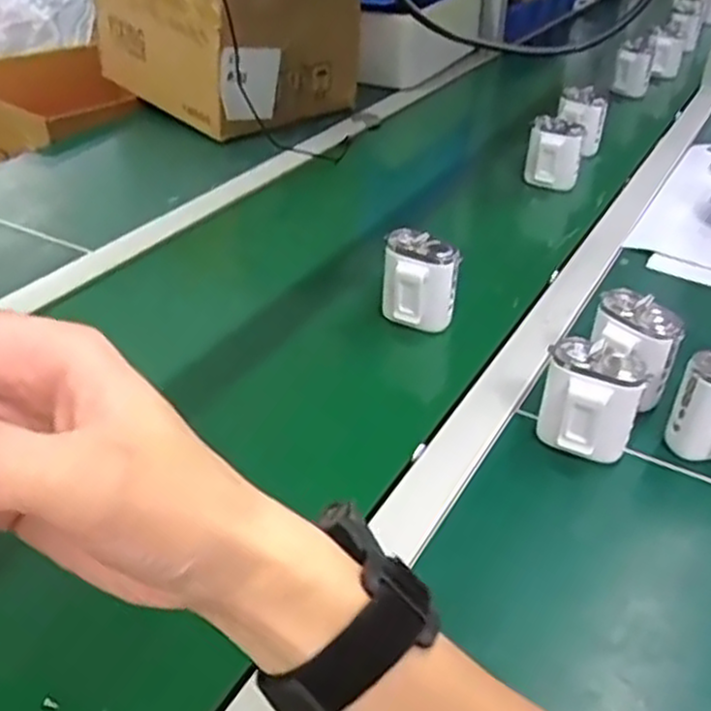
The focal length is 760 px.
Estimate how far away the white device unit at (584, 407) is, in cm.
57.4
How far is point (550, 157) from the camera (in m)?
0.99
